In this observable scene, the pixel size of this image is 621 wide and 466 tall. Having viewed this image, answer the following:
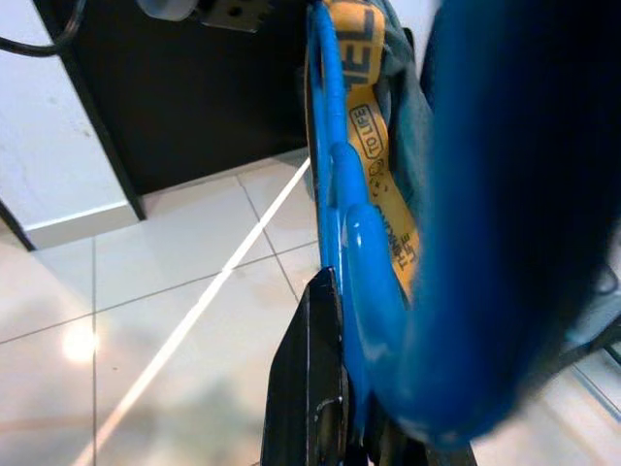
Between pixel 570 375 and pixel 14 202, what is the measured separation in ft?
5.039

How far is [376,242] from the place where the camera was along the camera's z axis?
0.072 metres

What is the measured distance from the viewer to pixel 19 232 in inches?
47.45

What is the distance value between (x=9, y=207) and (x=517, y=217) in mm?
1425

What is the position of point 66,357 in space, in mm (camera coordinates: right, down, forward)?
(-612, 334, 980)

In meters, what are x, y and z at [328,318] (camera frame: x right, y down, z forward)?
(0.004, 0.018, 0.074)

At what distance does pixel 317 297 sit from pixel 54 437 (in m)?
1.054

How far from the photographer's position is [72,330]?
3.401 feet

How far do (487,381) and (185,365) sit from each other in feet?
3.332

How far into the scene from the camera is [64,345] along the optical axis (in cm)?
100.4

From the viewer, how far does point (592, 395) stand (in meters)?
0.850

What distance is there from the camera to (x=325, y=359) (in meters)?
0.068

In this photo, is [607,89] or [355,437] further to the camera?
[355,437]

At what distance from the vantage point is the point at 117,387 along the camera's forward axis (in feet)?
3.045

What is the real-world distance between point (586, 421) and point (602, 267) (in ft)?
3.374

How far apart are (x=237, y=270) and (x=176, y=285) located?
17.9cm

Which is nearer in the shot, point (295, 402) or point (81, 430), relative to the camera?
point (295, 402)

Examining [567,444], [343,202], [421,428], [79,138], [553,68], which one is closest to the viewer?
[553,68]

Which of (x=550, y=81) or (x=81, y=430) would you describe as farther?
(x=81, y=430)

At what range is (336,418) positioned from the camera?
64 millimetres

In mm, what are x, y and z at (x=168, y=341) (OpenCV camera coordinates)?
(-365, 299, 1008)

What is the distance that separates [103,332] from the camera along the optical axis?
1032 mm

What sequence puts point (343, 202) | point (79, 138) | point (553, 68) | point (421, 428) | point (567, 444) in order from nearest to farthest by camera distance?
1. point (553, 68)
2. point (421, 428)
3. point (343, 202)
4. point (567, 444)
5. point (79, 138)
